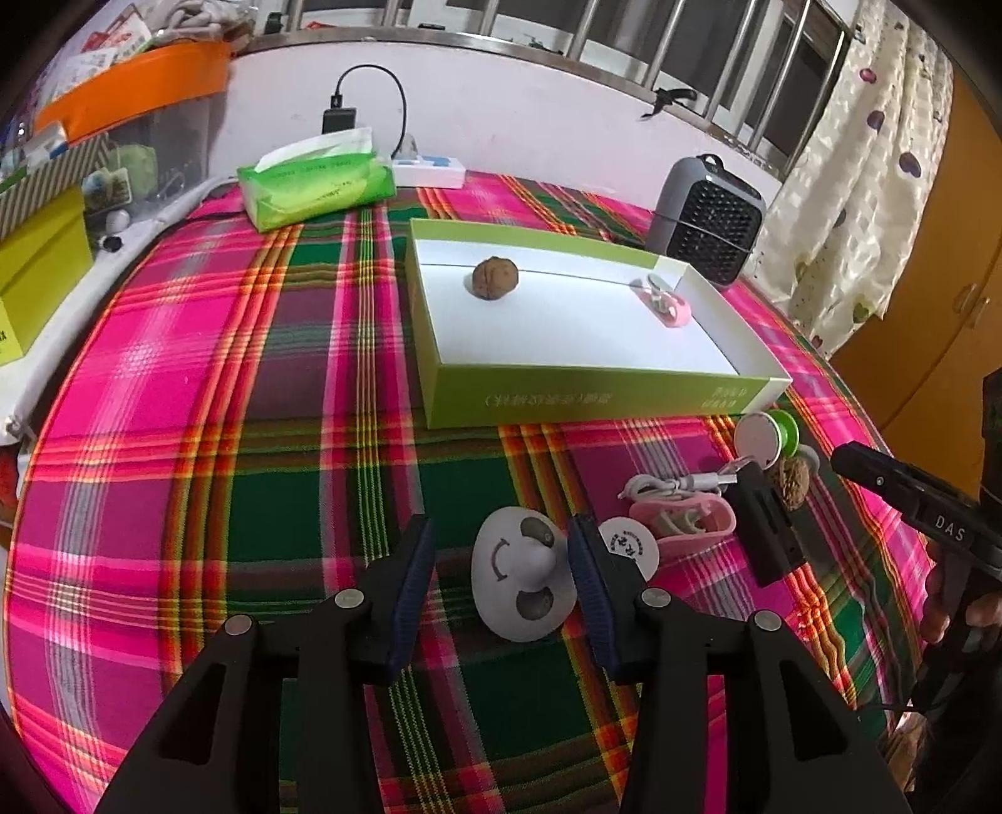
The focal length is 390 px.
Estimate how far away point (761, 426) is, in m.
0.183
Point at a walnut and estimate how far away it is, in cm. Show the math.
Position in the image: (495, 277)
Endpoints: (472, 278), (518, 278)
Size in the image = 518 - 472 = 46 px
Physical size ≈ 2.8 cm
Distance = focal length · physical size / size in the image = 390 · 2.8 / 46 = 23.7 cm
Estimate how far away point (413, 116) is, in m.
0.410
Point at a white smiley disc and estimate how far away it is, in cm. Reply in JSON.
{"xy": [523, 580], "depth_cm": 10.8}
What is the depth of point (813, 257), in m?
0.562
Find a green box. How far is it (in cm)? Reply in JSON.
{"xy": [589, 395], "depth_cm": 16.6}
